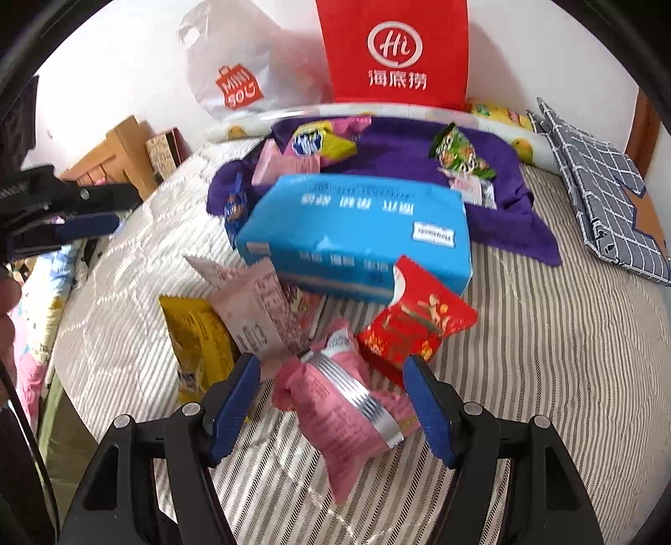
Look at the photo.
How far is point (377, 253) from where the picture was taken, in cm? About 15 cm.
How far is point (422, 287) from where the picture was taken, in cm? About 14 cm.
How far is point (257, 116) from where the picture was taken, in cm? About 37 cm.
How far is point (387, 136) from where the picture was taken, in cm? About 33 cm.
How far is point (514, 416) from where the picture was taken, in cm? About 13 cm.
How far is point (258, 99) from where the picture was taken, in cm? About 36 cm.
